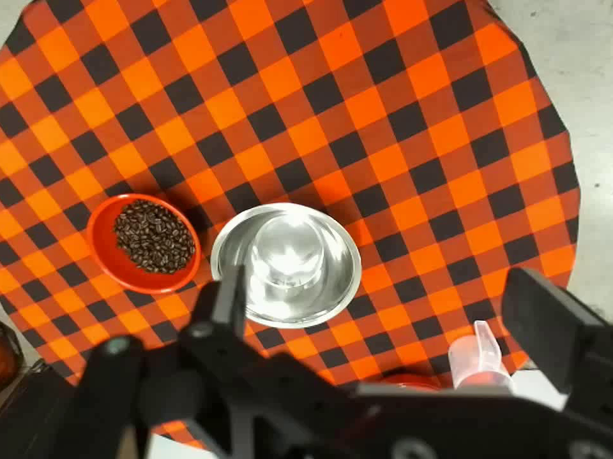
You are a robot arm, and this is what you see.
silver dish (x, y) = (289, 255)
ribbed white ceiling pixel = Can't see any ribbed white ceiling
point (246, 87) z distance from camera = 0.580 meters
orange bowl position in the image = (105, 236)
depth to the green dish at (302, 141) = No green dish visible
